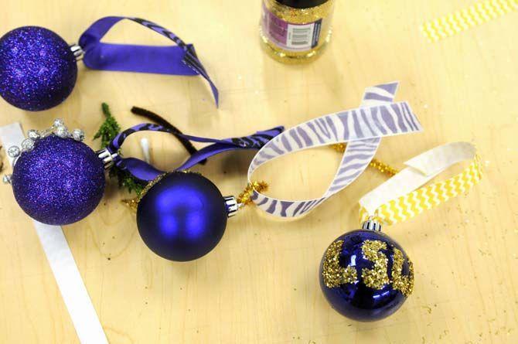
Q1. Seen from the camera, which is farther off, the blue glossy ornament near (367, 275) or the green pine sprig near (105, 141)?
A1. The green pine sprig

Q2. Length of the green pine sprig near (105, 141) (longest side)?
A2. About 2.5 inches

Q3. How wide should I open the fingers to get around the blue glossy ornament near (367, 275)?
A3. About 2.2 inches

